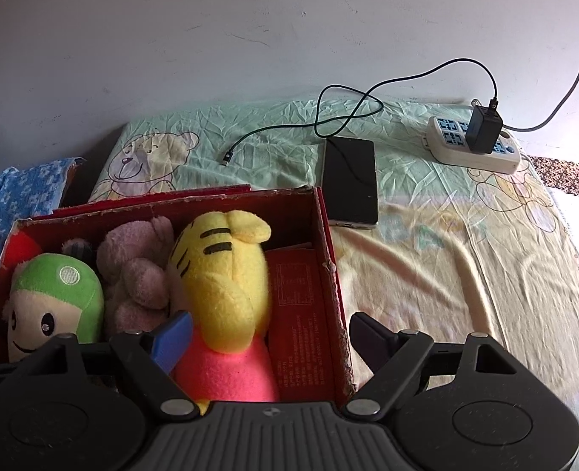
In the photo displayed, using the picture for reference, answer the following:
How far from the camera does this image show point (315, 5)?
41.0 centimetres

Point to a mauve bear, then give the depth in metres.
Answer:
(131,268), 0.193 metres

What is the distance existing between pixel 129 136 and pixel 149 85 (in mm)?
102

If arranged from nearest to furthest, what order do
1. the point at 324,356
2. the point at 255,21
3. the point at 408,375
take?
1. the point at 408,375
2. the point at 324,356
3. the point at 255,21

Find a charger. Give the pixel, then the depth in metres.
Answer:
(475, 143), 0.405 metres

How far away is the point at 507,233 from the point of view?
0.370 metres

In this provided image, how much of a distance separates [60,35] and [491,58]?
32.00 inches

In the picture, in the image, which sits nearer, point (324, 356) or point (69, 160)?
point (324, 356)

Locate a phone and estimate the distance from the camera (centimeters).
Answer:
(351,182), 41.3 centimeters

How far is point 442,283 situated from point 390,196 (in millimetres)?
138

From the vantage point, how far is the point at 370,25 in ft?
1.438

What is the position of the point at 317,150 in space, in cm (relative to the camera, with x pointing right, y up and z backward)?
(4.2, 12.6, -46.1)

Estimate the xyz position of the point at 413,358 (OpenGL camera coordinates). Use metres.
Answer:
(0.034, -0.033, -0.076)

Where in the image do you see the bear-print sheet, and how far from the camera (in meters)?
[442,251], 0.357 meters

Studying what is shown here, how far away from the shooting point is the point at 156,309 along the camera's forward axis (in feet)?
0.608

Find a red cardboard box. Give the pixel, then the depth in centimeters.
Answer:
(331, 276), 19.3 centimeters

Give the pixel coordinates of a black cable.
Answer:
[337,118]

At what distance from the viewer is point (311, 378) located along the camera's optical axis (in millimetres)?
199

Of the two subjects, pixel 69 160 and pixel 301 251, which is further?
pixel 69 160

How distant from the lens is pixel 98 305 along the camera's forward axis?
0.598ft

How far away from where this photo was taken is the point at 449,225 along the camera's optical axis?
37.9 centimetres

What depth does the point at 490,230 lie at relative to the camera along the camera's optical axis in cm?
37.3

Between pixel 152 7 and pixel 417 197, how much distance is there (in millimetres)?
500
